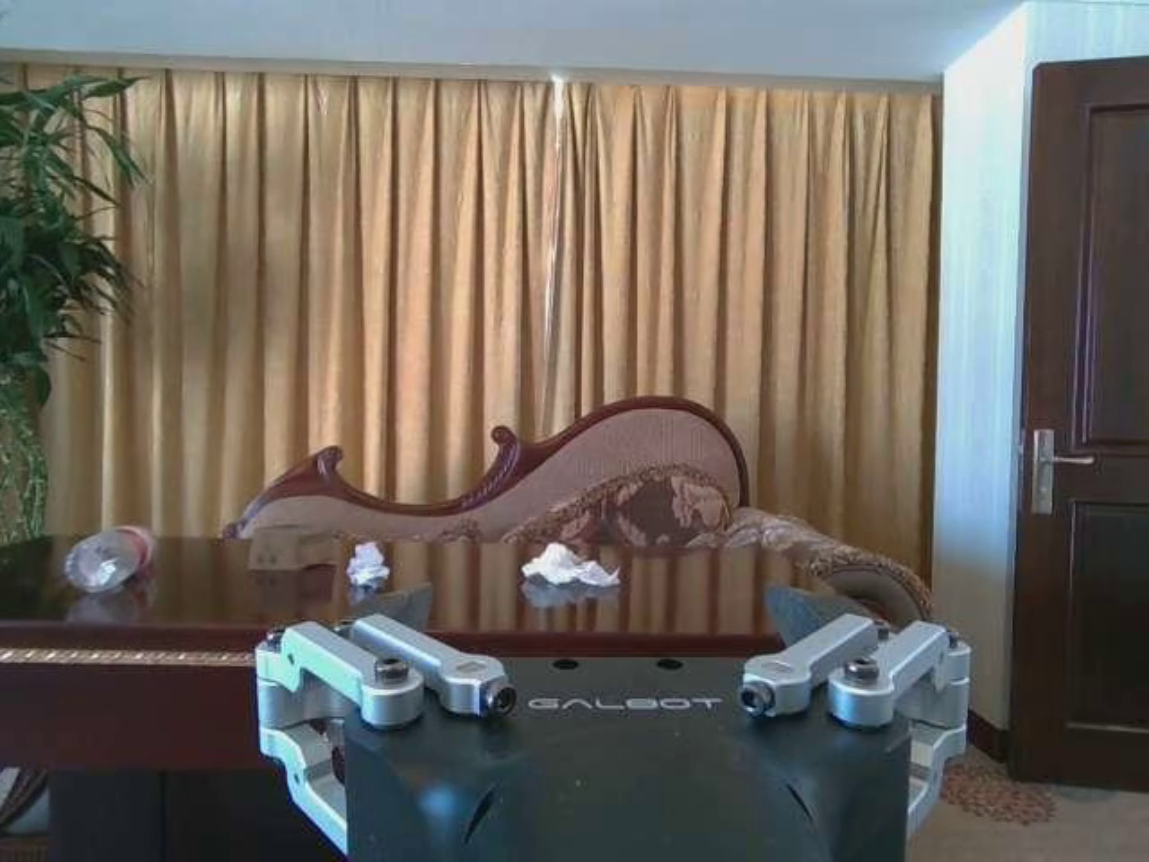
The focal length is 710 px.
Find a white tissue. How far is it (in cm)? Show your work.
Location: (561, 566)
Edges: (535, 557), (617, 581)
Apparent size = √((617 - 535)² + (581 - 557)²) = 85 px
Real size ≈ 11.3 cm
Distance = focal length · real size / apparent size = 710 · 11.3 / 85 = 94.4 cm
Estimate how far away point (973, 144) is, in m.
2.275
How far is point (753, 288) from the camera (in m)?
2.836
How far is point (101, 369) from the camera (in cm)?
274.6
